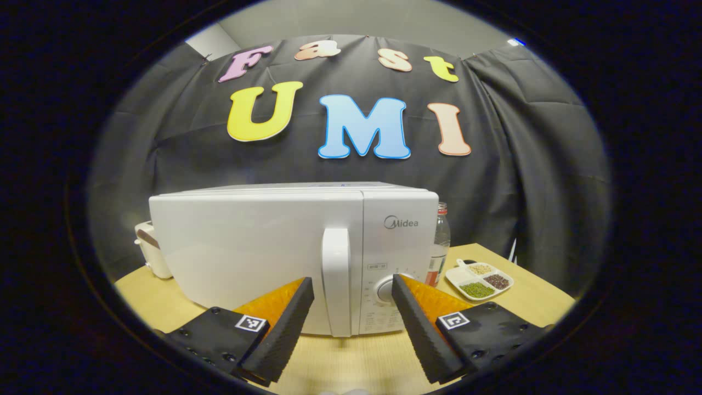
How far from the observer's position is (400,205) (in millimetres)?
158

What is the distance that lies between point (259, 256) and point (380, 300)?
0.486 ft

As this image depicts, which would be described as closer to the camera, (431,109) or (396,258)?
(396,258)

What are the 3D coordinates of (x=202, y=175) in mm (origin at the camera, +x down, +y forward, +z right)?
(-116, 526, -611)

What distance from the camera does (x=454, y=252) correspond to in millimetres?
507

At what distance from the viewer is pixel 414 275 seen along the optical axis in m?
0.173

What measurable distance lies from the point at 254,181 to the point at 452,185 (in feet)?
2.541

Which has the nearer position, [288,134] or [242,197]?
[242,197]

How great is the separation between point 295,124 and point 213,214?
22.64 inches

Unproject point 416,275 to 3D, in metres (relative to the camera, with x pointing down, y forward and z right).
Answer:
(0.098, 0.173, 0.076)

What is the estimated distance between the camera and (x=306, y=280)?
0.447 feet

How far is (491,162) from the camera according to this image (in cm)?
61.5

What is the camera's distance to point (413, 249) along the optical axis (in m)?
0.167

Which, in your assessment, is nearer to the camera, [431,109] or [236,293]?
[236,293]

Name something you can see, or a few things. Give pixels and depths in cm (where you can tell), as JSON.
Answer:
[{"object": "clear bottle", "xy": [439, 241]}, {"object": "white microwave", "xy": [264, 247], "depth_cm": 15.9}, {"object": "white toaster", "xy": [148, 254]}]

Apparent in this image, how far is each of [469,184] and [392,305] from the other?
0.670 m

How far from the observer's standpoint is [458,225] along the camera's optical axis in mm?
620

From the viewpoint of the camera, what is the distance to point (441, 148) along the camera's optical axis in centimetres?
62.8
